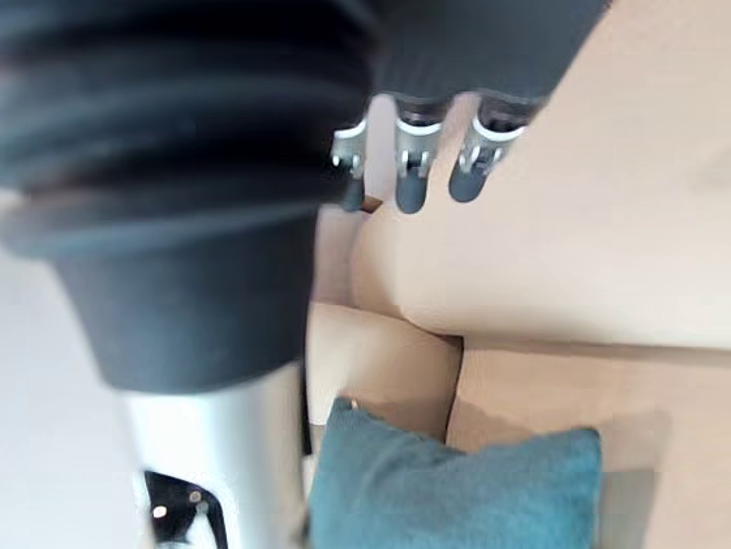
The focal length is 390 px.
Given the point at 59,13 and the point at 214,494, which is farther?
the point at 214,494

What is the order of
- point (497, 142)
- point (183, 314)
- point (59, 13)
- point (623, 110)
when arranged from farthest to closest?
point (623, 110) > point (497, 142) > point (183, 314) > point (59, 13)

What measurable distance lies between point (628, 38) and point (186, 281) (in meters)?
0.29

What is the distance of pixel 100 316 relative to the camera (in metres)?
0.06

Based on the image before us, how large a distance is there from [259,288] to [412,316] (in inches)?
21.78

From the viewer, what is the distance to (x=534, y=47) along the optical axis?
0.246 ft

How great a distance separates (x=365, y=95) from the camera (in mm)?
61

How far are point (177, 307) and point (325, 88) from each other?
3.9cm

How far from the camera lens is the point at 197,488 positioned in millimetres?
77

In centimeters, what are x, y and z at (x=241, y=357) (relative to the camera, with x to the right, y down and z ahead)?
(-2.1, 1.4, 6.6)

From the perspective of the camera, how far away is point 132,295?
6.0cm

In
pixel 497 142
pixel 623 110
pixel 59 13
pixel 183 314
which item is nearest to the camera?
pixel 59 13

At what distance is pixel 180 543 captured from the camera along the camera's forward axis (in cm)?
8.1

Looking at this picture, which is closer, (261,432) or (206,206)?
(206,206)

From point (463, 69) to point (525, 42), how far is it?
0.01 metres

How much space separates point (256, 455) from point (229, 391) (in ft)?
0.06

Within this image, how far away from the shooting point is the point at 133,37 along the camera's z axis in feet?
0.15

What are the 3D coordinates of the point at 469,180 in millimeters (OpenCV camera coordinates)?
(39, -35, 151)

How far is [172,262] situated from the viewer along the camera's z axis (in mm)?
57

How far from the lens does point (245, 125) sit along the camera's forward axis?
0.05 meters

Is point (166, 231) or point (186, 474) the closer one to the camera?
point (166, 231)

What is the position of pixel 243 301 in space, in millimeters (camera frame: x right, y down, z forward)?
(-20, 4, 63)

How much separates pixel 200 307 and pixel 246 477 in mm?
41
